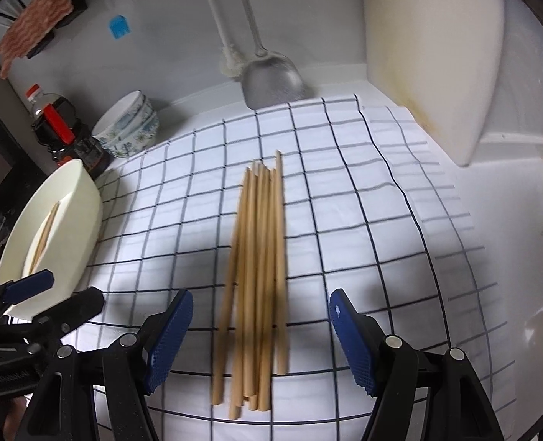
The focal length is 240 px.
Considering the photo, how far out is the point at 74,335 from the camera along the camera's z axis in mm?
185

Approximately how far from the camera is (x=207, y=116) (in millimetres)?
400

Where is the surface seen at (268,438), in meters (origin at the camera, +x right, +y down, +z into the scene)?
(0.000, 0.153, 0.113)

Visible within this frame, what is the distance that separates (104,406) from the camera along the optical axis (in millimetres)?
133

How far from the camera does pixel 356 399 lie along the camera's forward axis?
0.12 metres

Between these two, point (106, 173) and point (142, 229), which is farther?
point (106, 173)

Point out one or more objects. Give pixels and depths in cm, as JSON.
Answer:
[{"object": "checked cloth", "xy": [355, 214], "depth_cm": 20.8}]

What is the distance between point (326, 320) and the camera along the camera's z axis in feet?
0.53

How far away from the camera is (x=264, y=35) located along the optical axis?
0.31m

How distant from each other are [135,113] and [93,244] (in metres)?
0.21

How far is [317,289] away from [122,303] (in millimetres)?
200

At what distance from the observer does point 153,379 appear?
2.33 inches

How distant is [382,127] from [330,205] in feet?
0.48

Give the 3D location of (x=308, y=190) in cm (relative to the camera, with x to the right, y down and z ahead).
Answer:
(3.7, -3.1, 23.8)

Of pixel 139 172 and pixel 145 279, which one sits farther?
pixel 139 172

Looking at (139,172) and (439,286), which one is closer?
(439,286)

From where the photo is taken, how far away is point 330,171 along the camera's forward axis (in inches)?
9.74

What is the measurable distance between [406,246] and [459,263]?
58mm
